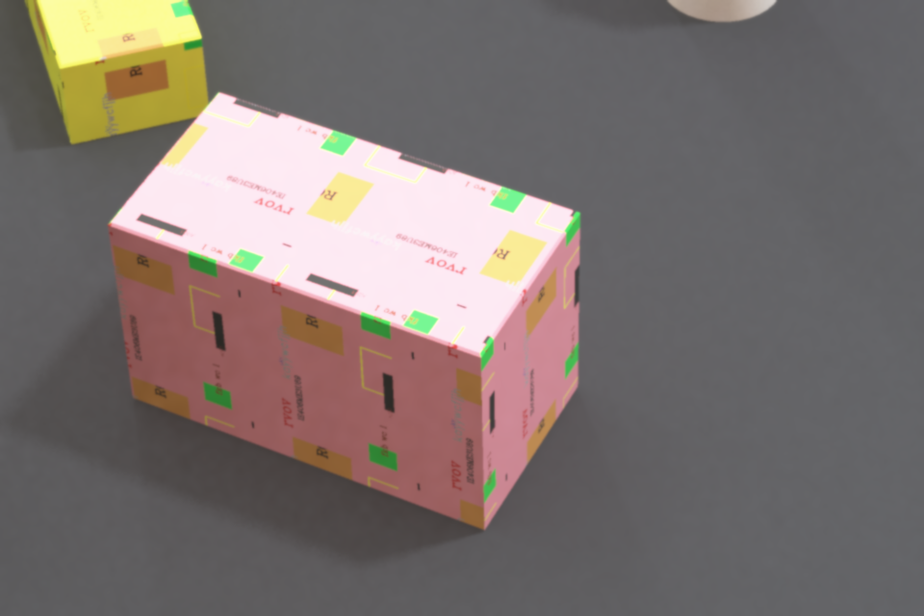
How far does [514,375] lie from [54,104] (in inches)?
9.61

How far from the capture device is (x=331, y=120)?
1033mm

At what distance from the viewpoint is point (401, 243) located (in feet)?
2.882

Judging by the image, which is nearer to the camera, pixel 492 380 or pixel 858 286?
pixel 492 380

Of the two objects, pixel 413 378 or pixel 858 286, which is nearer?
pixel 413 378

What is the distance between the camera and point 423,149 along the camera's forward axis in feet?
3.351

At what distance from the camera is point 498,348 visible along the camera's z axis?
858 mm

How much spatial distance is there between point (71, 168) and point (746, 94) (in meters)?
0.235

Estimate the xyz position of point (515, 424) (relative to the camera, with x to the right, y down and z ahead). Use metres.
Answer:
(0.016, 0.035, 0.896)

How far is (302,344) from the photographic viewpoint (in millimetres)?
882

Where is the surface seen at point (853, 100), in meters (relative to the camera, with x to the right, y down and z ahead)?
(0.136, -0.072, 1.035)

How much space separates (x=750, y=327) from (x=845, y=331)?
3.1 centimetres

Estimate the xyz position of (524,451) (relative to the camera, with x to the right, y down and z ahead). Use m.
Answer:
(0.019, 0.044, 0.912)

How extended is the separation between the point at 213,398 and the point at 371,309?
0.279ft

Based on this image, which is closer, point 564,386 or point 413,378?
point 413,378

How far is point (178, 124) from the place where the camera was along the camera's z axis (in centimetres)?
103.3

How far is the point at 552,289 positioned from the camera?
34.91 inches

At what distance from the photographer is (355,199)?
892 mm

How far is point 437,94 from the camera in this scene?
1.041 metres

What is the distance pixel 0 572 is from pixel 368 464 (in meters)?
0.115

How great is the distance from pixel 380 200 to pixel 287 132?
43 millimetres
